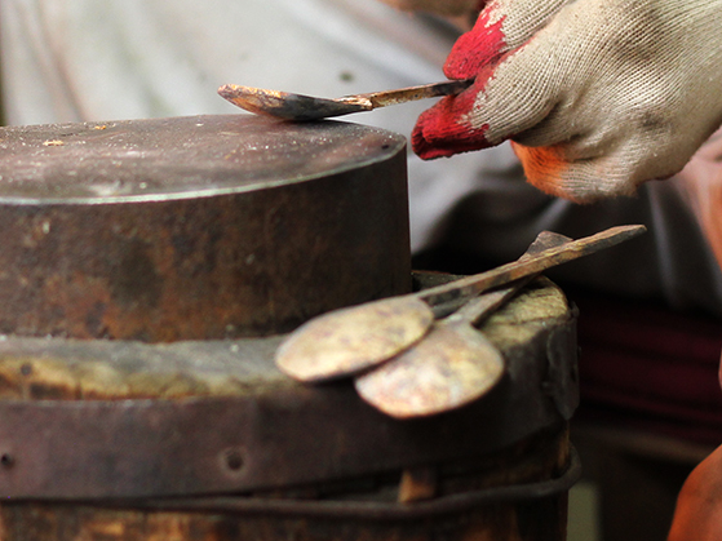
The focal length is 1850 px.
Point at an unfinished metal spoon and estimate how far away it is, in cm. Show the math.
Location: (410, 315)
Opposite edges: (280, 364), (638, 226)
Size in pixels = √((638 − 280)² + (364 − 226)²) = 384 px
Actual size ≈ 13.9 cm
Depth = focal length × actual size ÷ size in pixels = 1850 × 13.9 ÷ 384 = 67.0 cm
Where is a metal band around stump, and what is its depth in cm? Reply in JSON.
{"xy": [125, 440], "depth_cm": 65.5}
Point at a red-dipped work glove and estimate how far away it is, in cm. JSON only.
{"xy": [630, 49], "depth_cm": 84.5}
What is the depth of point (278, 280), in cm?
69.8
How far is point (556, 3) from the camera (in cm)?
84.8
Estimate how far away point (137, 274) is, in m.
0.68
